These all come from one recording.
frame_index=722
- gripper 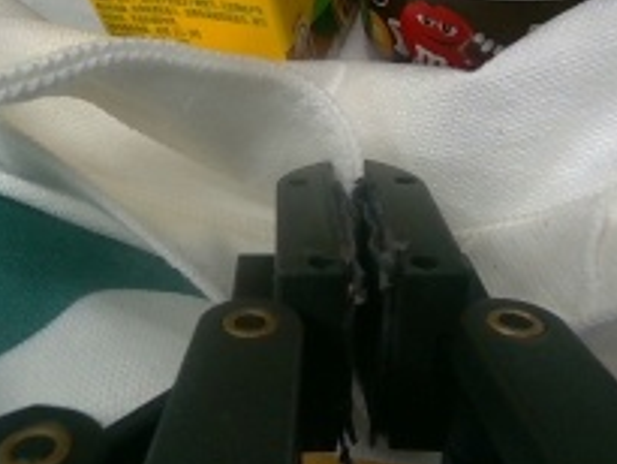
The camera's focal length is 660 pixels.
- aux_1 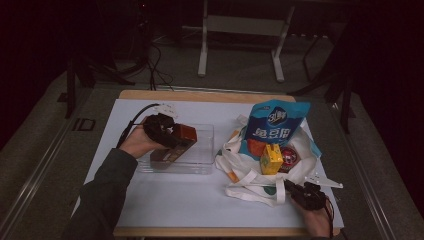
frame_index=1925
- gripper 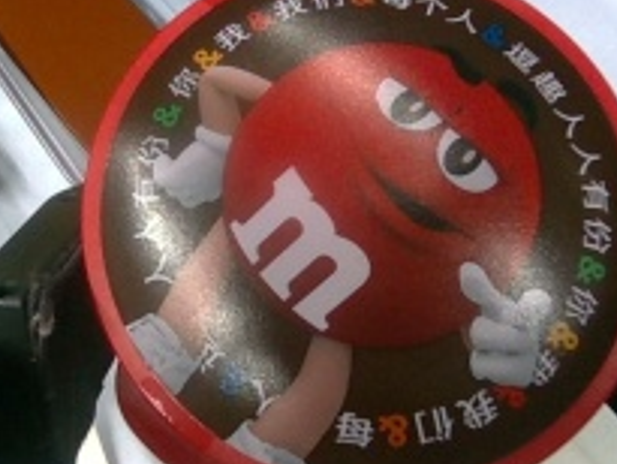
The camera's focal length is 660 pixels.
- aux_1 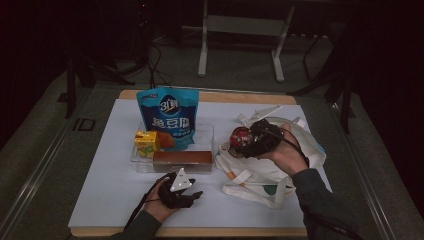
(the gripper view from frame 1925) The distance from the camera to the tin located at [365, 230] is 3 inches.
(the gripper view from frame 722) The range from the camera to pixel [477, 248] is 4 inches.
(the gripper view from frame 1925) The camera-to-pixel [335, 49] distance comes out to 3 inches.
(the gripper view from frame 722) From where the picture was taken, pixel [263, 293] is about 3 inches away.
